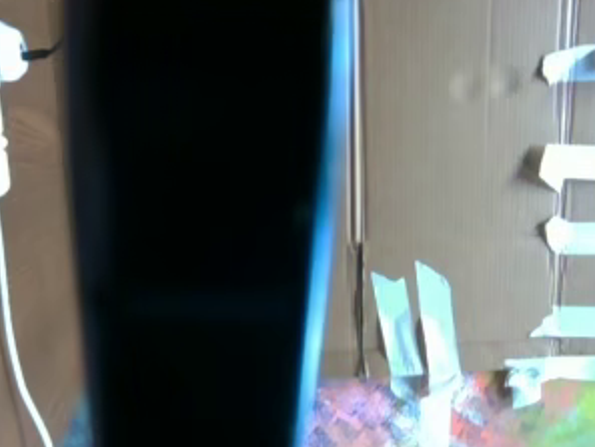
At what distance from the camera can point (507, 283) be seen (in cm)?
109.3

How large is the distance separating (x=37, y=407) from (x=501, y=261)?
73.9cm

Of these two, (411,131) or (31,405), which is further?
(411,131)

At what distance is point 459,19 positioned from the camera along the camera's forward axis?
1014mm

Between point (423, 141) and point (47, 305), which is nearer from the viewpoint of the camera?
point (47, 305)

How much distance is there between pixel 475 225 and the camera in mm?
1069

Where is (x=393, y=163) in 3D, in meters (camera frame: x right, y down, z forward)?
(0.141, -0.089, 1.035)

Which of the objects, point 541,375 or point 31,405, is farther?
point 541,375

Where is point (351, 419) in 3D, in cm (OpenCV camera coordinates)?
(8.8, 33.0, 109.7)

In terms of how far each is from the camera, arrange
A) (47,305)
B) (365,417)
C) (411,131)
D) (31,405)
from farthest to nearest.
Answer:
(365,417) > (411,131) > (47,305) > (31,405)

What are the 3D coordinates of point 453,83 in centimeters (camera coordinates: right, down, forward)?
(22.5, -20.5, 102.8)

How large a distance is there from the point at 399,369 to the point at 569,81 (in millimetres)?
507

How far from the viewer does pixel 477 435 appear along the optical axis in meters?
1.137

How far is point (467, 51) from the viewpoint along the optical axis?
102.3 cm

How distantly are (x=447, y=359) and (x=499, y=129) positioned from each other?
372 millimetres

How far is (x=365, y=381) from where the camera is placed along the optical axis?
3.571ft

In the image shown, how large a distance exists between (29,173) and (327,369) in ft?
1.896

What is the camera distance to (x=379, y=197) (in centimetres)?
104.0

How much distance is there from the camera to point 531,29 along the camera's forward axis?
103.0cm

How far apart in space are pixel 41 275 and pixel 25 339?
10.7cm

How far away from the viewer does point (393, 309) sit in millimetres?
1072

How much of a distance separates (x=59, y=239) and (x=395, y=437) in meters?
0.650

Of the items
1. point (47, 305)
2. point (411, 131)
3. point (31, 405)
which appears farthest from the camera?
point (411, 131)
